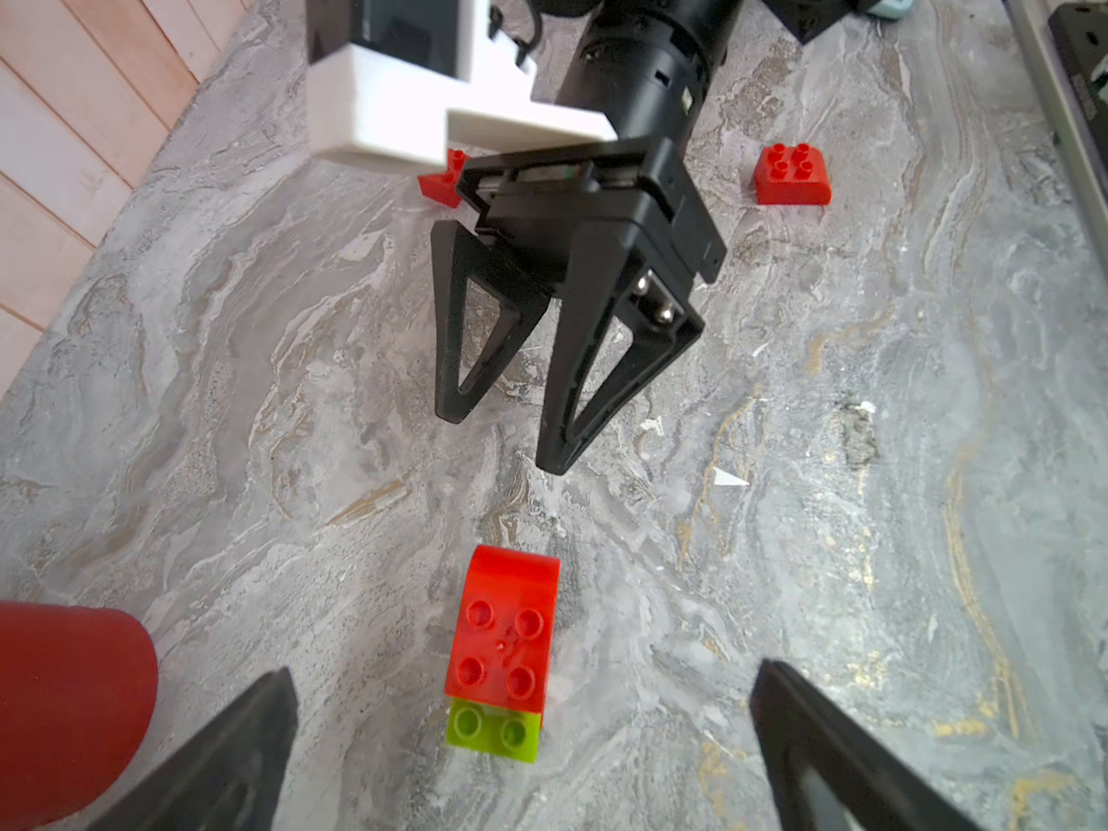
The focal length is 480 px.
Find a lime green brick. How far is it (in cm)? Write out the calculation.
Pixel: (487, 729)
Opposite edges: (448, 722), (537, 739)
Apparent span = sqrt((537 - 448)^2 + (739 - 722)^2) = 91 px
Physical span ≈ 3.0 cm
Distance from the camera = focal length * physical span / apparent span = 480 * 3.0 / 91 = 15.8 cm
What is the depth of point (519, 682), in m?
0.150
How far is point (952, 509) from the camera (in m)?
0.249
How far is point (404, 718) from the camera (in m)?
0.233
